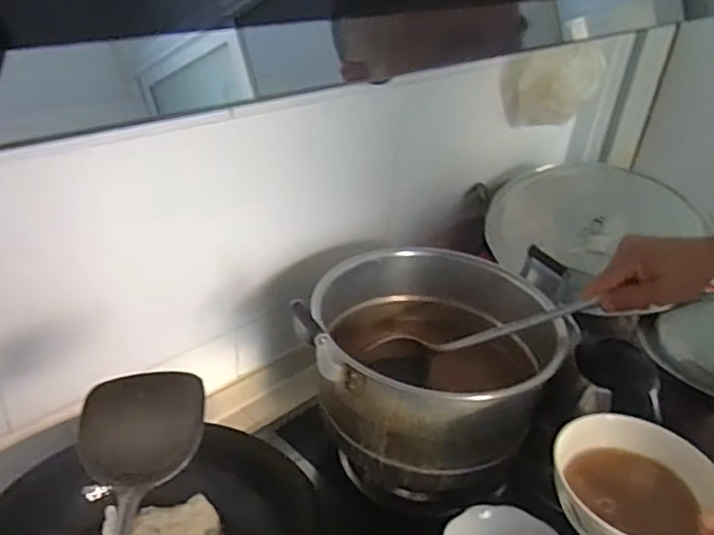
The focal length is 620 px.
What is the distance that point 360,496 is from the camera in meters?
0.825

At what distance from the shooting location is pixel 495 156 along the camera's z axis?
1.201 metres

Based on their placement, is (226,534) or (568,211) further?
(568,211)

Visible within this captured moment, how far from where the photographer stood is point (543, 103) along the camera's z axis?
109.5cm

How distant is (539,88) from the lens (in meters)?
1.077

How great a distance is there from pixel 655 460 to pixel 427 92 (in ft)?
2.505

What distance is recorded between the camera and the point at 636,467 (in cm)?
56.6

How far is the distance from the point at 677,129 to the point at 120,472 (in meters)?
1.227

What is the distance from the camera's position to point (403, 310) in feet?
2.777

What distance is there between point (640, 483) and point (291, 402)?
1.577 feet

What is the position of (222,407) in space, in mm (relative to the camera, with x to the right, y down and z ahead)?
(-195, 202, 885)

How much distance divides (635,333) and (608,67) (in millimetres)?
676

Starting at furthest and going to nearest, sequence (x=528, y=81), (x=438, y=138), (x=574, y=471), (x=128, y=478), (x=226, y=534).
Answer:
(x=438, y=138)
(x=528, y=81)
(x=226, y=534)
(x=574, y=471)
(x=128, y=478)

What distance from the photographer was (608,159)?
1.371 m

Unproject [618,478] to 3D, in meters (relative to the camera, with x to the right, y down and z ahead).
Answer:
(0.236, 0.190, 0.563)

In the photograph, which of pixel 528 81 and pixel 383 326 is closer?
pixel 383 326

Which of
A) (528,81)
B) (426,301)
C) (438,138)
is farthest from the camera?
(438,138)

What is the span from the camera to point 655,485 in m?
0.560

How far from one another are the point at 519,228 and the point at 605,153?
353mm

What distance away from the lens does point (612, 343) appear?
71.5cm

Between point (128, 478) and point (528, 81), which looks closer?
point (128, 478)

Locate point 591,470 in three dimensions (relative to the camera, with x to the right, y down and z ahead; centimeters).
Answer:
(21.2, 18.4, 56.4)

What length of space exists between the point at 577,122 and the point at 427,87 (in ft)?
1.452
